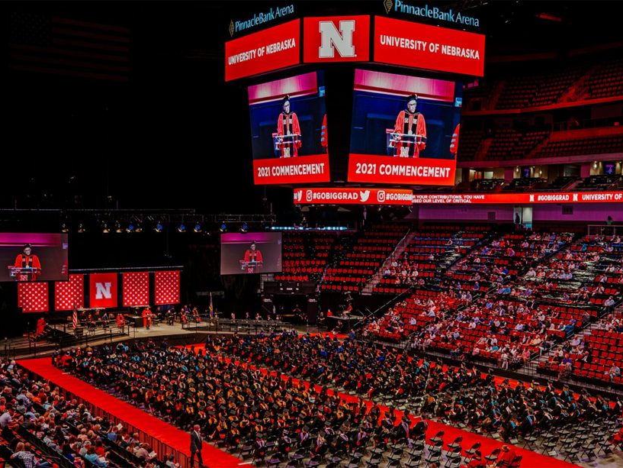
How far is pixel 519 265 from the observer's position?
120 feet

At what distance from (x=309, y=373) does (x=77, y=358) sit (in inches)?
402

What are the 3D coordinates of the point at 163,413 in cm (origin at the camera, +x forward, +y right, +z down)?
(2282, -500, 606)

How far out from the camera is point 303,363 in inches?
1072

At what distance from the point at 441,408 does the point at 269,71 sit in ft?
44.6

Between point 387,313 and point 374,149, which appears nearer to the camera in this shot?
point 374,149

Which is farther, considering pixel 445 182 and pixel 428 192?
pixel 428 192

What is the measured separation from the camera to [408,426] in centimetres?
1872

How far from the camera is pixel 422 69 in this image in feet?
81.3

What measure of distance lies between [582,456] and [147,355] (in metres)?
16.8

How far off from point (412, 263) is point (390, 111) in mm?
17242

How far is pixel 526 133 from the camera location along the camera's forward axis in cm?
4591

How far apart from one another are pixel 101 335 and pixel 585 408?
81.9 feet

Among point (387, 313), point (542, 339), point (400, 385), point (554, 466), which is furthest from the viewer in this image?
point (387, 313)

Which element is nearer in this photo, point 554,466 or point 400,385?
point 554,466

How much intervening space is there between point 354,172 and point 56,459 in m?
14.2

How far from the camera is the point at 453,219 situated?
47766 mm

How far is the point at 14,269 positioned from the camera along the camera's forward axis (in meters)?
34.2

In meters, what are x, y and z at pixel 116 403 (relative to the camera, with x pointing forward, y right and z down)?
(24.68, -7.14, 6.19)

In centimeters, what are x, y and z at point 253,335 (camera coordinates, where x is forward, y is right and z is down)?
(3503, -301, 526)

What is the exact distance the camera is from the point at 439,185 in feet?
87.9

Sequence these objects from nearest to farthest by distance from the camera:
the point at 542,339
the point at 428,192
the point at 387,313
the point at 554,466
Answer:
the point at 554,466
the point at 542,339
the point at 387,313
the point at 428,192

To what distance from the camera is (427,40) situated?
966 inches
